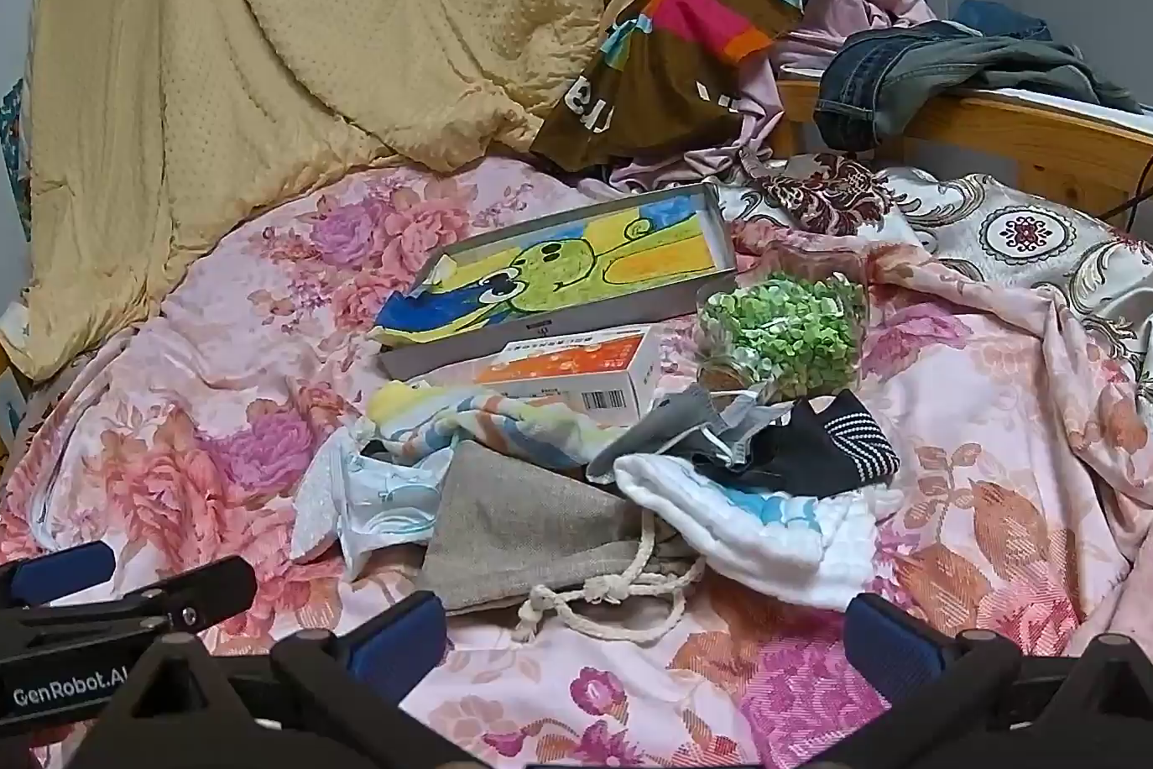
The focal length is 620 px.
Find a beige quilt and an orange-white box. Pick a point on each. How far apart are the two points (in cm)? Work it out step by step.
Beige quilt: at (242, 36), depth ~ 77.0 cm
Orange-white box: at (606, 374), depth ~ 43.3 cm
Gap in the image plane ~ 99.4 cm
Depth gap = 77.0 - 43.3 = 33.7 cm
Total distance = sqrt(gap in the image plane**2 + depth gap**2) = sqrt(99.4**2 + 33.7**2) = 105.0 cm
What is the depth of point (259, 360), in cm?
58.4
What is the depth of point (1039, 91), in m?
0.468
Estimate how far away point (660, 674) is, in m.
0.258
